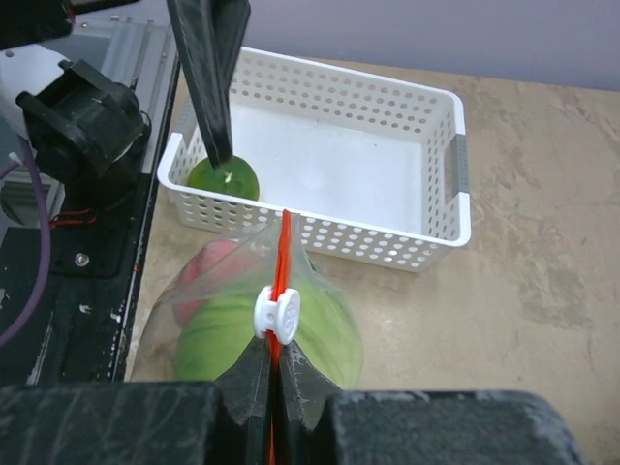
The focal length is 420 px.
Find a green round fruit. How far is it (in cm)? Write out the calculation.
Location: (230, 179)
Edge pixels: (194, 168), (257, 181)
Span in pixels = √((257 − 194)² + (181 − 168)²) = 64 px
Actual span ≈ 6.7 cm
Depth = focal length × actual span ÷ span in pixels = 420 × 6.7 ÷ 64 = 44.0 cm
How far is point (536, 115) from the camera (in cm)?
61.3
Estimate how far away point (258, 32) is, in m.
0.612
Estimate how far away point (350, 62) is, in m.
0.628
